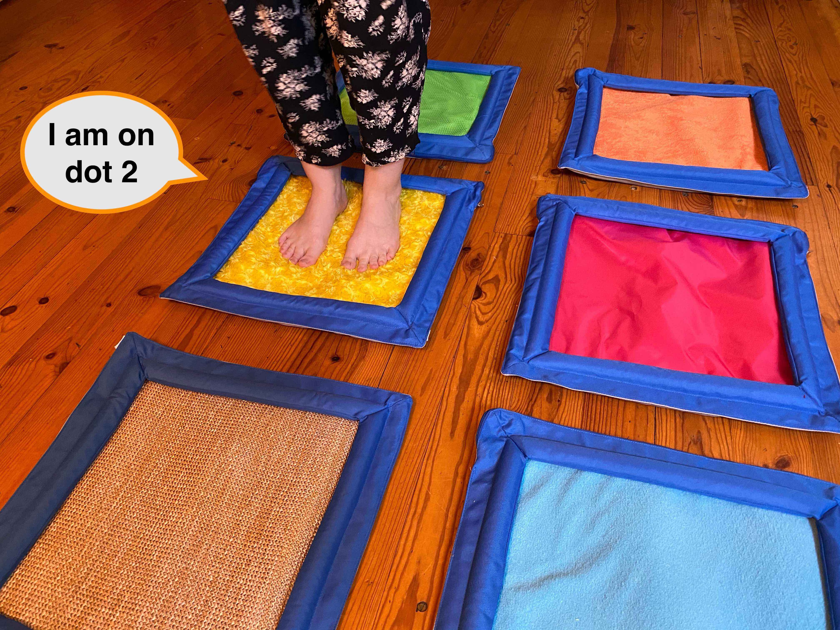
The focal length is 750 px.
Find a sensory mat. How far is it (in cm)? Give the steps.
Position in the image: (328, 283)
Edge pixels: (161, 296), (459, 250)
Apparent size = √((459 − 161)² + (296 − 250)²) = 302 px
Actual size ≈ 50.0 cm
Distance = focal length × actual size / apparent size = 750 × 50.0 / 302 = 124.2 cm
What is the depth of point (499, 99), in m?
1.55
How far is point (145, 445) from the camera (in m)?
1.06
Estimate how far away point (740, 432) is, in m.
1.04
